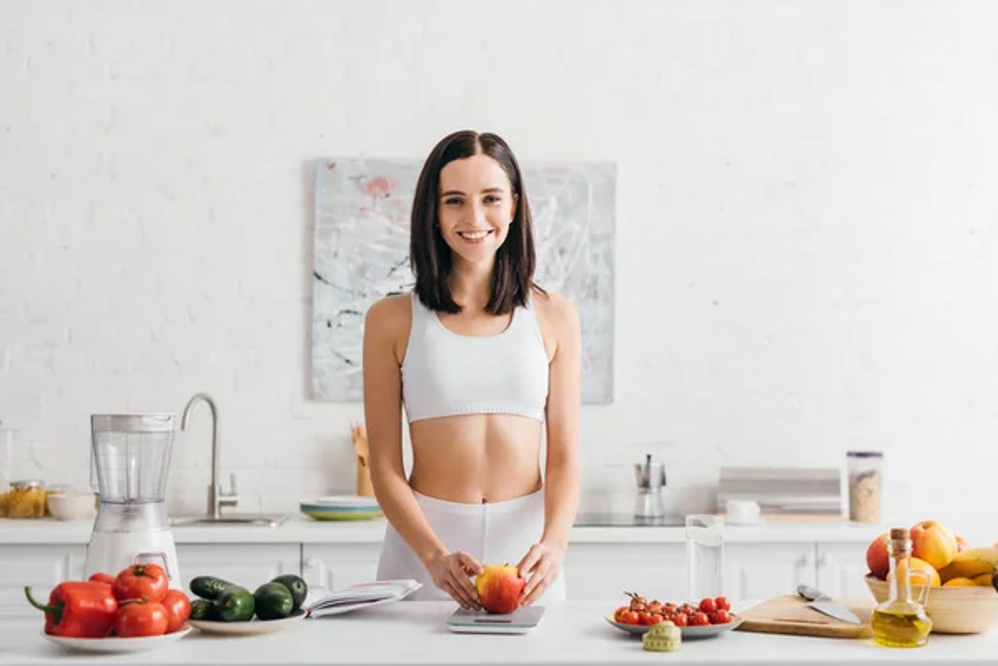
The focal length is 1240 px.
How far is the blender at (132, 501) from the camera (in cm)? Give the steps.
Opposite edges: (170, 415), (170, 585)
Actual size ≈ 31.8 cm
Size in pixels = 585 - 415 = 170 px
Distance from the camera = focal length * actual size / size in pixels = 1240 * 31.8 / 170 = 232.0 cm
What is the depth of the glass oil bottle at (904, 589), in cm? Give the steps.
Opposite edges: (901, 528), (901, 648)
Actual size ≈ 19.1 cm
Size in pixels = 648 - 528 = 120 px
Distance from the camera = focal length * actual size / size in pixels = 1240 * 19.1 / 120 = 197.4 cm
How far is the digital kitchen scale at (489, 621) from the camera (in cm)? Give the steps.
Opposite edges: (446, 622), (542, 617)
Actual size ≈ 16.0 cm
Size in pixels = sqrt((542 - 446)^2 + (622 - 617)^2) = 96 px
Distance from the camera = focal length * actual size / size in pixels = 1240 * 16.0 / 96 = 206.7 cm
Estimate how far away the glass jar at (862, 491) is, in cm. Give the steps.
Opposite edges: (865, 451), (864, 523)
Actual size ≈ 23.3 cm
Size in pixels = sqrt((865 - 864)^2 + (523 - 451)^2) = 72 px
Distance from the camera = focal length * actual size / size in pixels = 1240 * 23.3 / 72 = 401.3 cm
